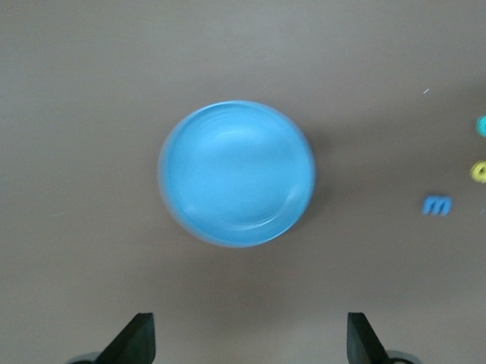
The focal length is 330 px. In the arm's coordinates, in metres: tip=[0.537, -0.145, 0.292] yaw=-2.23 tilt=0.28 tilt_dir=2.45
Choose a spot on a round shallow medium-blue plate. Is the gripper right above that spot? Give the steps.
Round shallow medium-blue plate: at (237, 169)
Where the gripper would land: (266, 164)
Offset right in the image ~ -0.039 m
Offset up in the image ~ -0.006 m
Image right, in the arm's axes = (cos(yaw), sin(yaw)) = (cos(-2.23), sin(-2.23)) = (-0.612, -0.790)
Image up, in the arm's axes = (-sin(yaw), cos(yaw)) = (0.790, -0.612)
Move = offset right * image right + offset up * image up = -0.039 * (-0.612, -0.790) + (-0.006) * (0.790, -0.612) = (0.019, 0.034) m
New position = tip + move = (0.537, -0.145) + (0.019, 0.034) = (0.556, -0.111) m
Distance to move = sqrt(0.019**2 + 0.034**2) = 0.039 m
Lined up (within 0.02 m)? 0.039 >= 0.02, so no
